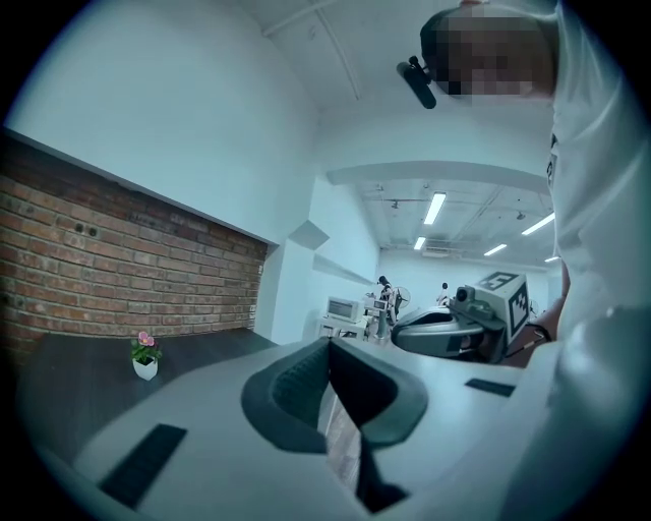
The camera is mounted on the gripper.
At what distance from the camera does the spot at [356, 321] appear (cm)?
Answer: ~177 centimetres
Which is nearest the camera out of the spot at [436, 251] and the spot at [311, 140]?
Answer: The spot at [311, 140]
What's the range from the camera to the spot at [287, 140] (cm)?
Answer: ~105 centimetres
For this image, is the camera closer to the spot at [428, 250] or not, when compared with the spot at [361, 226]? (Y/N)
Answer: N
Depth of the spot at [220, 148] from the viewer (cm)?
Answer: ~61 centimetres
